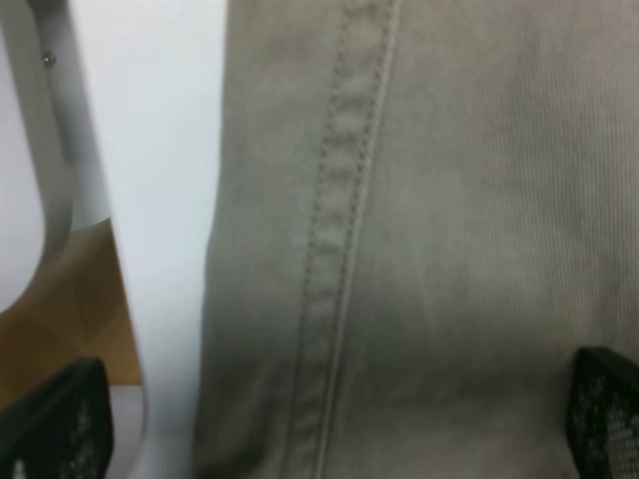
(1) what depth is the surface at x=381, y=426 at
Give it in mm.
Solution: Maybe 115 millimetres.
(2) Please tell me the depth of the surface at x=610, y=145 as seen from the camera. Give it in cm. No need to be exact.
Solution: Roughly 10 centimetres.
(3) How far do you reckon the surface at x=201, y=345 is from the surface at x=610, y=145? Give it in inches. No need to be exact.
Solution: About 3 inches.
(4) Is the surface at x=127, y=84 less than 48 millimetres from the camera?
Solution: No
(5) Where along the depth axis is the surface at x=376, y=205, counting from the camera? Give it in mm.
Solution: Close to 99 millimetres.
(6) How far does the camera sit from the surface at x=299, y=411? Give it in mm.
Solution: Approximately 110 millimetres.
